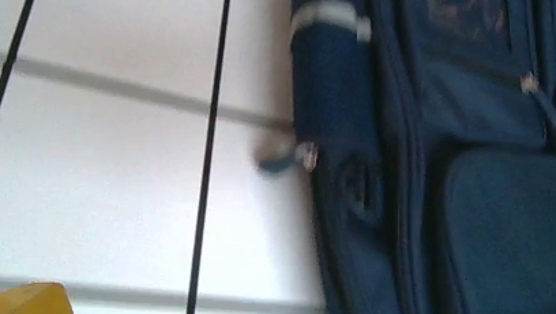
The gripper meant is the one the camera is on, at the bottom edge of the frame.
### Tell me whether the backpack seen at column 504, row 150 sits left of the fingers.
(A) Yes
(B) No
(B) No

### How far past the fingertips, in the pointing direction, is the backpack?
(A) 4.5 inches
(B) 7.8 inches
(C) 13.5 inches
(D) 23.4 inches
(B) 7.8 inches

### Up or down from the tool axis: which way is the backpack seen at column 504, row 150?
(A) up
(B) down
(B) down

